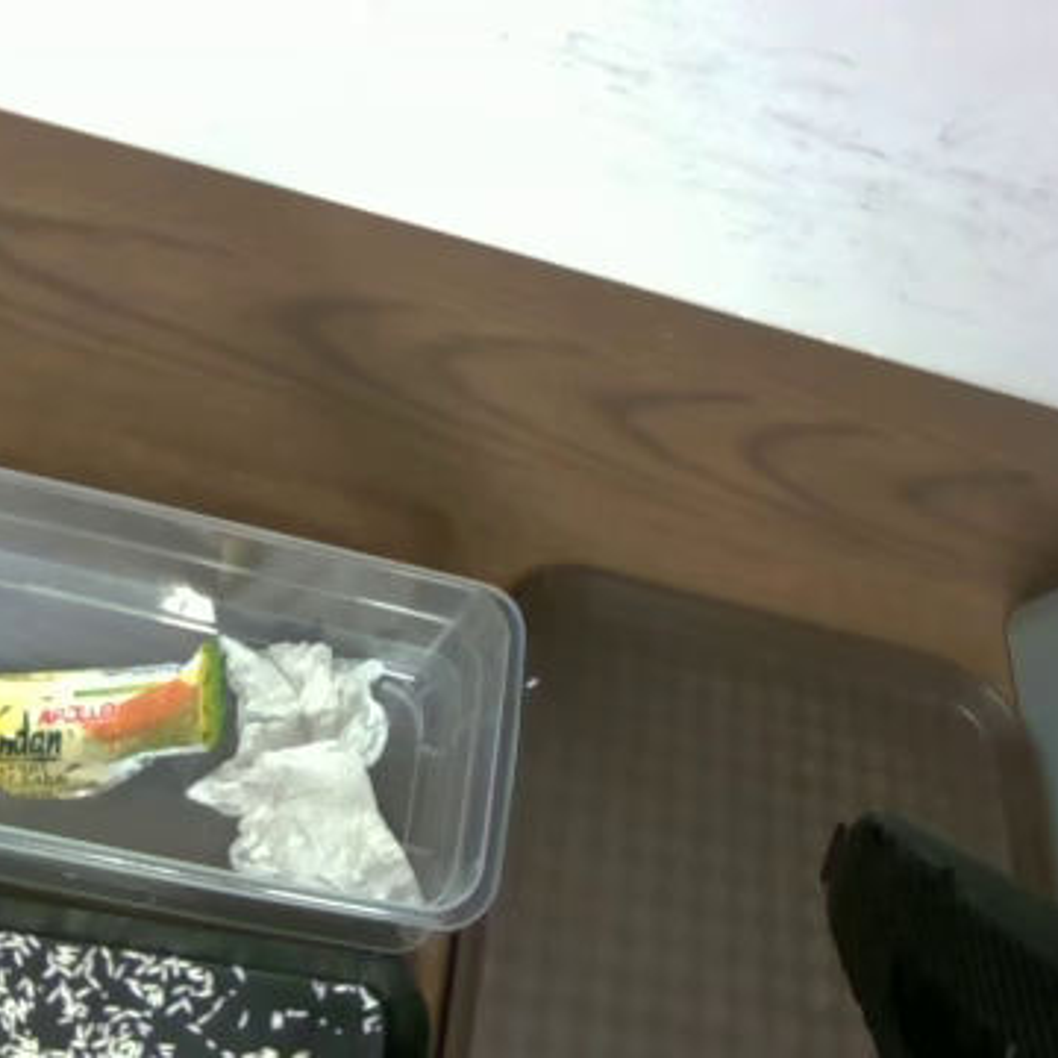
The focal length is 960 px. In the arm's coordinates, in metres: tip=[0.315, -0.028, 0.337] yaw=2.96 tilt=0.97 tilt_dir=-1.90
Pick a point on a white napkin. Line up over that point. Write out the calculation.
White napkin: at (315, 839)
Spot straight below the gripper: (208, 1003)
Gap right in the image ≈ 0.035 m
Gap up in the image ≈ 0.061 m
Image right, in the arm's axes = (cos(yaw), sin(yaw)) = (cos(2.96), sin(2.96)) = (-0.984, 0.181)
Image up, in the arm's axes = (-sin(yaw), cos(yaw)) = (-0.181, -0.984)
Move = gap right × image right + gap up × image up = 0.035 × (-0.984, 0.181) + 0.061 × (-0.181, -0.984) = (-0.045, -0.054) m
Target = tip + move = (0.315, -0.028) + (-0.045, -0.054) = (0.270, -0.082) m
Length of the move = √((-0.045)² + (-0.054)²) = 0.070 m
Lined up before the move (within 0.02 m)? 0.070 ≥ 0.02, so no
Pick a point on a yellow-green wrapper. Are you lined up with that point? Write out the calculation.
Yellow-green wrapper: at (22, 733)
Spot straight below the gripper: (208, 1003)
Gap right in the image ≈ -0.091 m
Gap up in the image ≈ 0.102 m
Image right, in the arm's axes = (cos(yaw), sin(yaw)) = (cos(2.96), sin(2.96)) = (-0.984, 0.181)
Image up, in the arm's axes = (-sin(yaw), cos(yaw)) = (-0.181, -0.984)
Move = gap right × image right + gap up × image up = -0.091 × (-0.984, 0.181) + 0.102 × (-0.181, -0.984) = (0.071, -0.117) m
Target = tip + move = (0.315, -0.028) + (0.071, -0.117) = (0.386, -0.145) m
Length of the move = √(0.071² + (-0.117)²) = 0.137 m
Lined up (within 0.02 m)? 0.137 ≥ 0.02, so no
